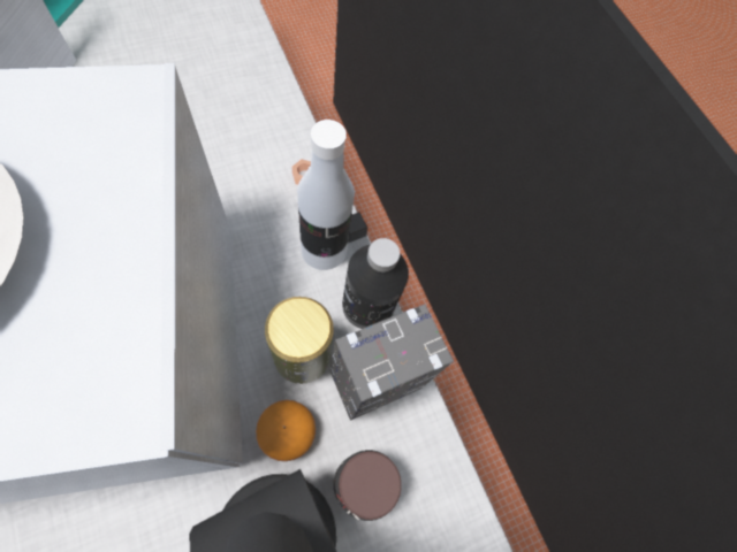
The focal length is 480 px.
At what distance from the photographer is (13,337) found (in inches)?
11.17

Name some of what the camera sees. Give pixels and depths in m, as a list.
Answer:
- bottle [325, 199]: 0.478 m
- jar [367, 485]: 0.441 m
- block [357, 228]: 0.620 m
- can [299, 338]: 0.460 m

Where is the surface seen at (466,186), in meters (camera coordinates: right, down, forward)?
(0.215, -0.195, 1.058)

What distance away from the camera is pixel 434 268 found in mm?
1390

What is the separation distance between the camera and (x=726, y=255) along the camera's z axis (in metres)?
0.549

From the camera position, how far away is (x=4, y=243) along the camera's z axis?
0.288 meters

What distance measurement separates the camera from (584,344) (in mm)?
849

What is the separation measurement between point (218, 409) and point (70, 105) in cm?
26.1

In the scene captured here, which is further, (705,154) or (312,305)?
(705,154)

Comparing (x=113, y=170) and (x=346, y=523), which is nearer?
(x=113, y=170)

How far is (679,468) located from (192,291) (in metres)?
0.758

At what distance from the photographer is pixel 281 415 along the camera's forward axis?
1.620 ft

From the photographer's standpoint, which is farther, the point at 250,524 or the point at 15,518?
the point at 15,518

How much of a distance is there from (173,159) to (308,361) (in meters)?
0.218

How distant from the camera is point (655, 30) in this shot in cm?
214.4

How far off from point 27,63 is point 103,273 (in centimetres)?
49.8

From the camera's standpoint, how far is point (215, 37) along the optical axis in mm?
756

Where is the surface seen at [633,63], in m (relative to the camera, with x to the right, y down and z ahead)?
(0.318, -0.254, 0.579)
